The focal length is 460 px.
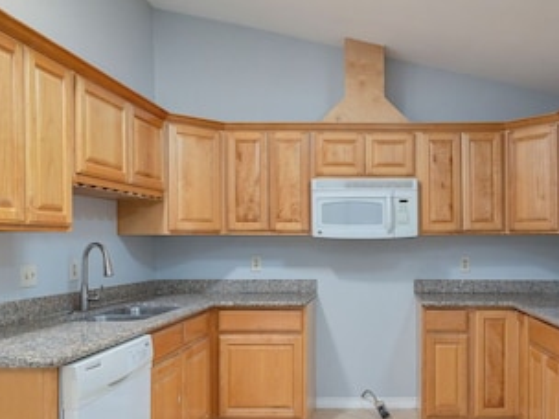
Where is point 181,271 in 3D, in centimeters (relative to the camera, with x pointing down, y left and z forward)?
(50, 71, 386)

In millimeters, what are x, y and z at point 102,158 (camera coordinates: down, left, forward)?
(-237, 859, 2707)

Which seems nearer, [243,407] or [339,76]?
[243,407]

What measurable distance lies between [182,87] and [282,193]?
1.25 meters

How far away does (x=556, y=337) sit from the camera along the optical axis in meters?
2.09

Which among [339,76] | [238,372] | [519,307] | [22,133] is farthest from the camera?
[339,76]

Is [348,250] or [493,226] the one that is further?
[348,250]

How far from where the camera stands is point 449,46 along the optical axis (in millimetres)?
3152

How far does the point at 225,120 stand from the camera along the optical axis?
3868 millimetres

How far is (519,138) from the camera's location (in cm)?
296

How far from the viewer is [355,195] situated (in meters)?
3.20

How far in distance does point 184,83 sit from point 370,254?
1966mm

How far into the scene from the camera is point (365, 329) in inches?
139

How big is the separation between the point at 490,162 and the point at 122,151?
233cm

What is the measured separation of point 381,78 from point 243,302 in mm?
1878

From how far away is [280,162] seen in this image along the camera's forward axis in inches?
136

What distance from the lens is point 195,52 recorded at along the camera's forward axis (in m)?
4.01

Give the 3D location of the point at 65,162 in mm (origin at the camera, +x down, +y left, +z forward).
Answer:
(-187, 905, 2383)

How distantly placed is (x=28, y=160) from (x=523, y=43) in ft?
8.83

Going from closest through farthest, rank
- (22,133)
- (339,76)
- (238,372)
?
(22,133), (238,372), (339,76)

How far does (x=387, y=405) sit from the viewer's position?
3.39m

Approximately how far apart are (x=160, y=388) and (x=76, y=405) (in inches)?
29.3

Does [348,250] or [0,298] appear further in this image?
[348,250]
